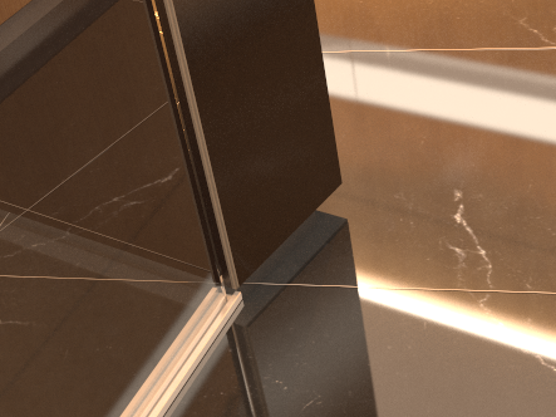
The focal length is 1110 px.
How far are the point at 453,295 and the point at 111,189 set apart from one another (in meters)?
0.75

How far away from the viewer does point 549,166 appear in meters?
2.51

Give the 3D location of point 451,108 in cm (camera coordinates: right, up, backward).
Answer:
(44, 25, -278)

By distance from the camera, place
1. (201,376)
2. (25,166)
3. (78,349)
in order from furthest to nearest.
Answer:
(201,376), (78,349), (25,166)

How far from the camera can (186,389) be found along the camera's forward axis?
2.12 meters

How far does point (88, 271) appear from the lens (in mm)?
1823

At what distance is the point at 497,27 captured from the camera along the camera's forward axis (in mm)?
3087

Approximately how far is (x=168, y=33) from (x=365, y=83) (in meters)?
1.10

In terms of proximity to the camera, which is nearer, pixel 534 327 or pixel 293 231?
pixel 534 327

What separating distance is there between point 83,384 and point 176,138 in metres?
0.47

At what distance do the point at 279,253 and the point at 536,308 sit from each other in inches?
22.7

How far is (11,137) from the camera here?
1.61m

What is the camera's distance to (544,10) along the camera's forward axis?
3.12 meters

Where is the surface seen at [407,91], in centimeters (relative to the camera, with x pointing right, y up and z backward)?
(34, 31, -288)

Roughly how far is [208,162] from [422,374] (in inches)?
22.0

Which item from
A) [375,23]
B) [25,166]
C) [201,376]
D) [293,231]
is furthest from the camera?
[375,23]

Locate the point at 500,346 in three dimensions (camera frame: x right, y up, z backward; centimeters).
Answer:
(42, -26, -208)

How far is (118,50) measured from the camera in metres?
1.82

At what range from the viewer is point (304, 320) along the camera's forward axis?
2222 mm

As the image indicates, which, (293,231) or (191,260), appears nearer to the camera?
(191,260)

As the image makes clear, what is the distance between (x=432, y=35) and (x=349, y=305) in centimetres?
114

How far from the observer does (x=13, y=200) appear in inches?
64.1

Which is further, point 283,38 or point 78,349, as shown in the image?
point 283,38
